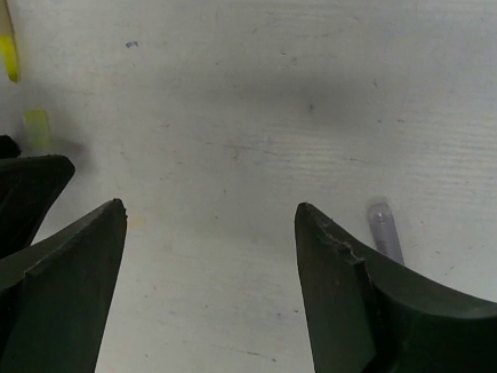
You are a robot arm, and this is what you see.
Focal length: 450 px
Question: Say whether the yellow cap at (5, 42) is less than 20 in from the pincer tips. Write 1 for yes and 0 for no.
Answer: 1

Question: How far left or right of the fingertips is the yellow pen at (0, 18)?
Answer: 4.6 in to the left

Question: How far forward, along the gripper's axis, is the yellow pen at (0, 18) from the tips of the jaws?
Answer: Approx. 5.1 in

